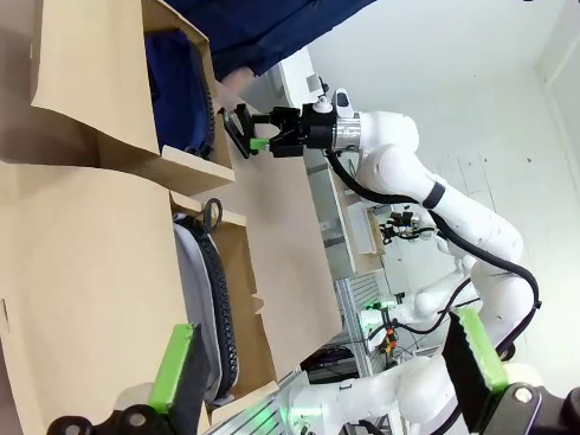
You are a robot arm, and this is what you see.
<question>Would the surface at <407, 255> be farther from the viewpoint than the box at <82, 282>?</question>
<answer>Yes.</answer>
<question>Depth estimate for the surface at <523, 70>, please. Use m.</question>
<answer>3.468 m.</answer>
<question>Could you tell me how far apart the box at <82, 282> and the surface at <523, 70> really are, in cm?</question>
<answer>419.9 cm.</answer>
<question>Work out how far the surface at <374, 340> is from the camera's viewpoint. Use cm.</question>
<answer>220.1 cm.</answer>
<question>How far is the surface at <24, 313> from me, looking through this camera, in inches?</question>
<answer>9.8 in.</answer>
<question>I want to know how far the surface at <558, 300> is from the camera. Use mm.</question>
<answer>3063 mm.</answer>
